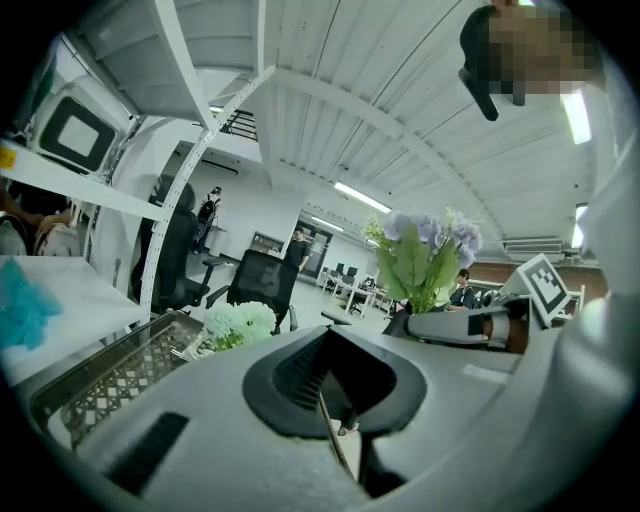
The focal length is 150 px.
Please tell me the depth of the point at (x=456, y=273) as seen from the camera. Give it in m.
0.138
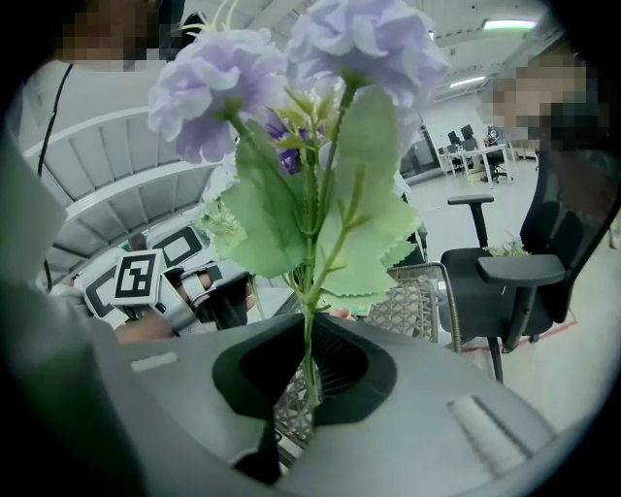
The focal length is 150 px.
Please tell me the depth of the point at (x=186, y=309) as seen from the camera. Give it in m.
0.116
